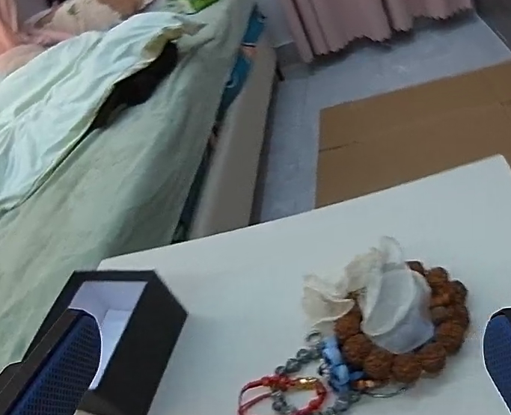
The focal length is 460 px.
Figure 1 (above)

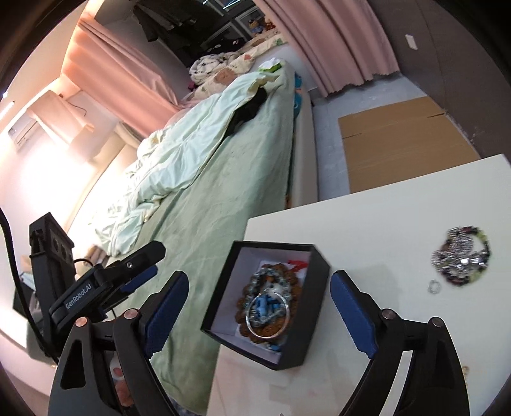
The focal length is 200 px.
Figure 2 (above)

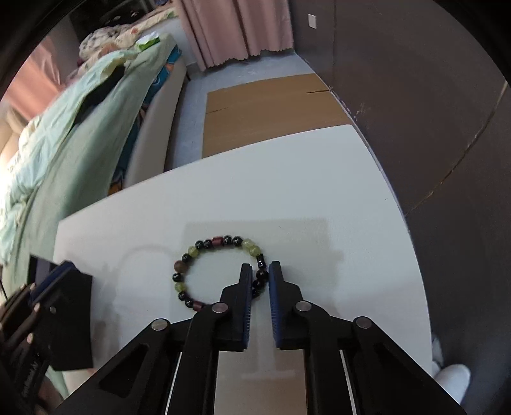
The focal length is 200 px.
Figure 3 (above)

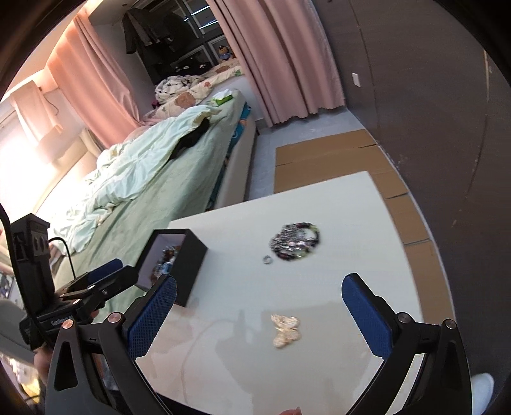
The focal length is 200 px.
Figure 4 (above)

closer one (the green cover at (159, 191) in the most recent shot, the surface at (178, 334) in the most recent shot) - The surface at (178, 334) in the most recent shot.
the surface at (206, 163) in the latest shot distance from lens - 27.0in.
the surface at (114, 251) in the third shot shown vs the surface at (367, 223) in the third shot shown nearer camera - The surface at (367, 223) in the third shot shown.
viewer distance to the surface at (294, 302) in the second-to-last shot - 3.4in.
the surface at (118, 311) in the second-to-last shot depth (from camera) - 5.3in.
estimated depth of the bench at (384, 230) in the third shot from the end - 7.4in.
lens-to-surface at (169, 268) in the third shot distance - 5.6in.
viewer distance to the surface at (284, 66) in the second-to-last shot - 39.7in.
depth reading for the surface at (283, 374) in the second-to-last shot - 3.9in.
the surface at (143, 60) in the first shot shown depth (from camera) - 35.5in.
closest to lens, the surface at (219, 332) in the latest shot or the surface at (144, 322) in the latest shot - The surface at (144, 322) in the latest shot.
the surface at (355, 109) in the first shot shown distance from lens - 55.4in.
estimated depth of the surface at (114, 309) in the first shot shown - 17.2in.
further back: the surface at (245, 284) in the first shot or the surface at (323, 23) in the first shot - The surface at (323, 23) in the first shot.
